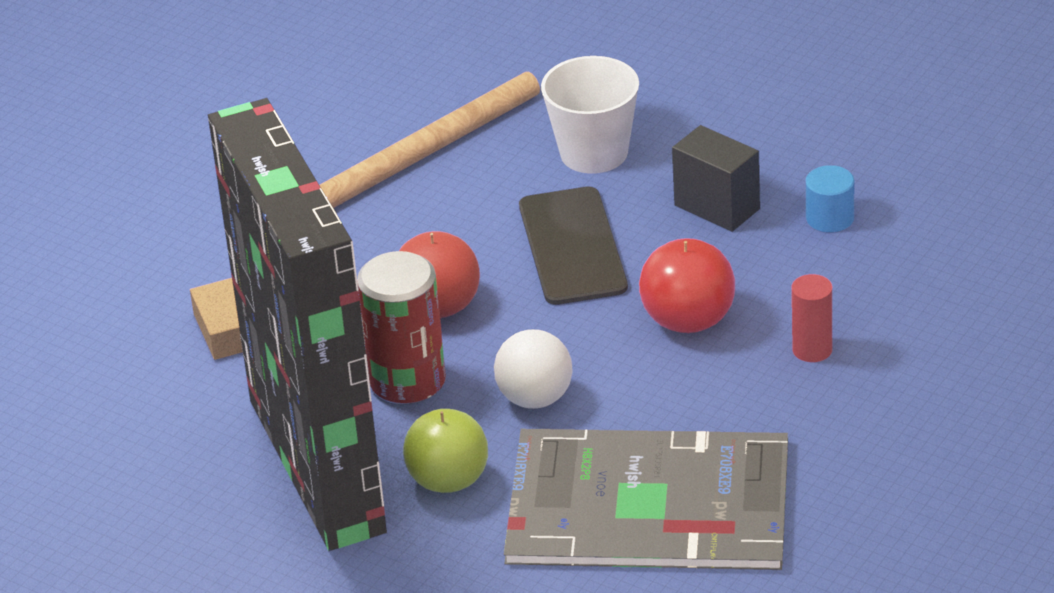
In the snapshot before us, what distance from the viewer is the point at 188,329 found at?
9.858 ft

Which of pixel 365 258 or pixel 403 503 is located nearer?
pixel 403 503

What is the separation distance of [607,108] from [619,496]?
450mm

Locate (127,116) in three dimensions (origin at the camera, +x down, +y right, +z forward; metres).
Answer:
(-0.173, -0.383, 3.259)

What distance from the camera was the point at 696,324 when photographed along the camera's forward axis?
2927 millimetres

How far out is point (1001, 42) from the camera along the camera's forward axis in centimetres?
326.6

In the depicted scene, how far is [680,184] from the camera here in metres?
3.078

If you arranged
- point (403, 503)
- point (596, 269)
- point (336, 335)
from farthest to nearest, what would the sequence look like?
point (596, 269)
point (403, 503)
point (336, 335)

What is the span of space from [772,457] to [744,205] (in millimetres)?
329

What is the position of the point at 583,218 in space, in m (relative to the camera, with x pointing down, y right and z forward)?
(-0.071, 0.052, 3.080)

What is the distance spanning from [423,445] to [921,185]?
0.592 meters

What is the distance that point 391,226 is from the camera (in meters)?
3.101

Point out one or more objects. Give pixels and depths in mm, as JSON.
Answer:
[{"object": "ball", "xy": [533, 369], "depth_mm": 2851}, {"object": "cylinder", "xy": [830, 199], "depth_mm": 3031}]

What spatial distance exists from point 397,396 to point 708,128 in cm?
40.3

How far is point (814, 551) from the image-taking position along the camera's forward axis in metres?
2.741

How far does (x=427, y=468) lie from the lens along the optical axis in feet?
9.132

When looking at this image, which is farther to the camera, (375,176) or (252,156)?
(375,176)

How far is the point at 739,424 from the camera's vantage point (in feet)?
9.400
